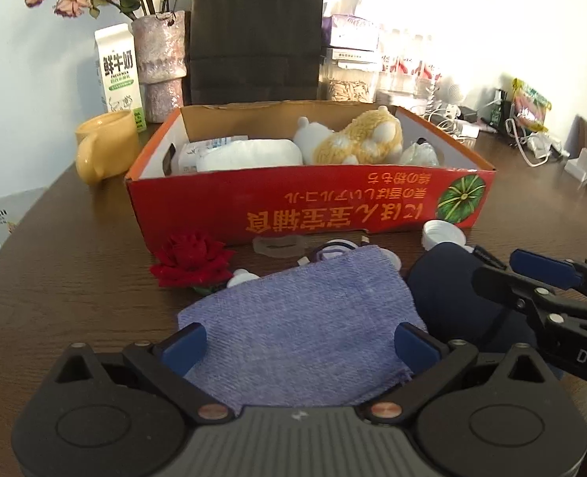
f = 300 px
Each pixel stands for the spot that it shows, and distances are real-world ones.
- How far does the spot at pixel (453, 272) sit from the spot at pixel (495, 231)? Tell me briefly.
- Straight line: 172 millimeters.
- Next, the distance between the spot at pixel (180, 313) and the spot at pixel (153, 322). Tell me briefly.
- Somewhere around 30 millimeters.
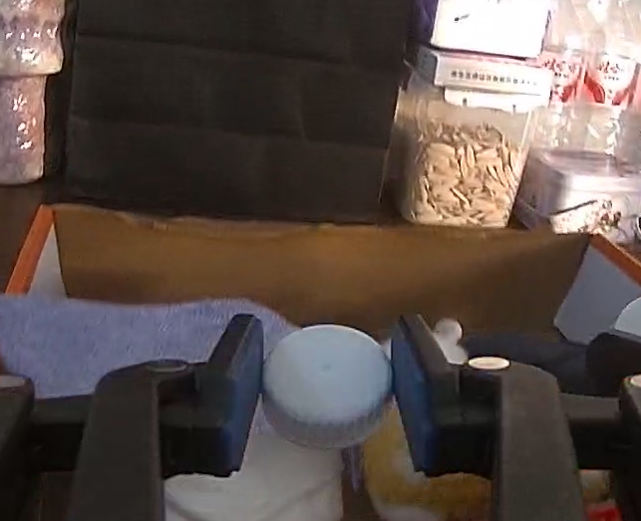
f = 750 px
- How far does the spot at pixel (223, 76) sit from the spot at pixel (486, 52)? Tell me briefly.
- Straight line: 202 millimeters.
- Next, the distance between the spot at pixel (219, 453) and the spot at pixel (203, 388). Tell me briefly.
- Somewhere around 11 millimeters.
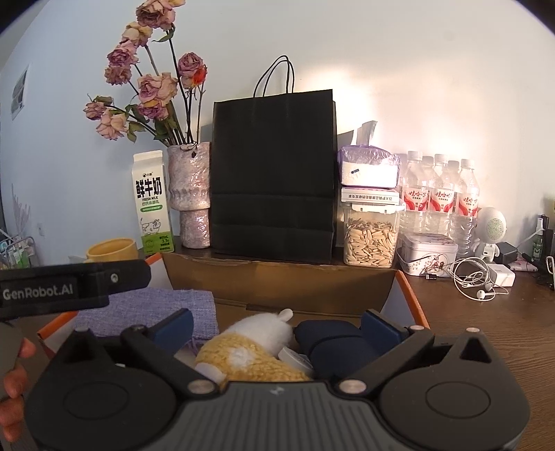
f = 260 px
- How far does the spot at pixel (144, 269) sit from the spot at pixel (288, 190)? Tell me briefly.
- Straight line: 358 millimeters.
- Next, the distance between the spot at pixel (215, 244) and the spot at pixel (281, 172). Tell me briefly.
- Somewhere around 212 millimeters.
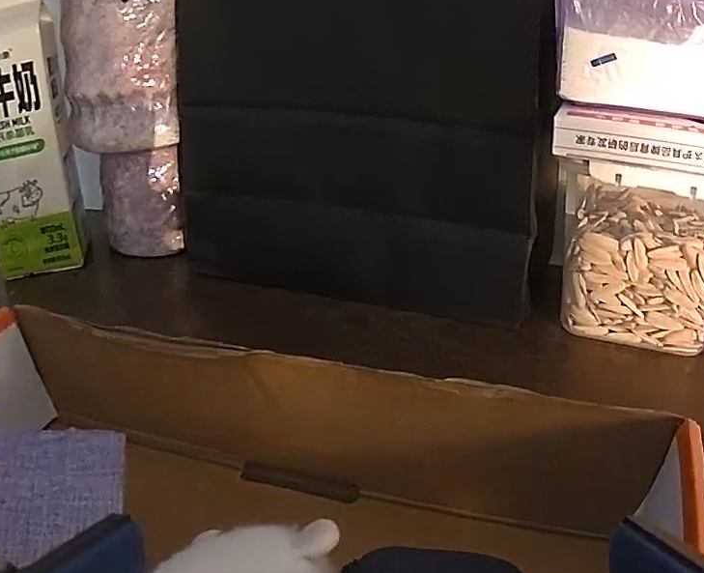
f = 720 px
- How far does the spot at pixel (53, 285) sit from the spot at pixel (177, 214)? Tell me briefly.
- Straight line: 114 millimeters.
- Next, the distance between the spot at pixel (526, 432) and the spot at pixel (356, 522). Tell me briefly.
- Somewhere around 85 millimeters.
